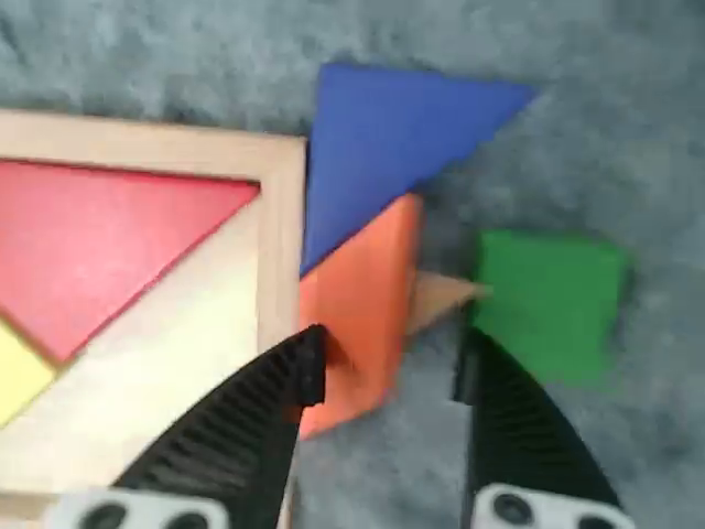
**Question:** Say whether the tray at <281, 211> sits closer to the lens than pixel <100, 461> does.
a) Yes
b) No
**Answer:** a)

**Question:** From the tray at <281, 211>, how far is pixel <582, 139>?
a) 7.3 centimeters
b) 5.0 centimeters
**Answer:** a)

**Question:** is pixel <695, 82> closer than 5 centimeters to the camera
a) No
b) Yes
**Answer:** a)

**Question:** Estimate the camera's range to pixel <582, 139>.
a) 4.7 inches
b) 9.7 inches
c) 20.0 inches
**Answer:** a)

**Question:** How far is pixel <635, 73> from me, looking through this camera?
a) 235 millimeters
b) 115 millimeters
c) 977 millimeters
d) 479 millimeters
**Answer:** b)

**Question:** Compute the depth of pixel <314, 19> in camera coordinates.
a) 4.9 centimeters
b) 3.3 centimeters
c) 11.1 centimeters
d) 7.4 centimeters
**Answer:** c)

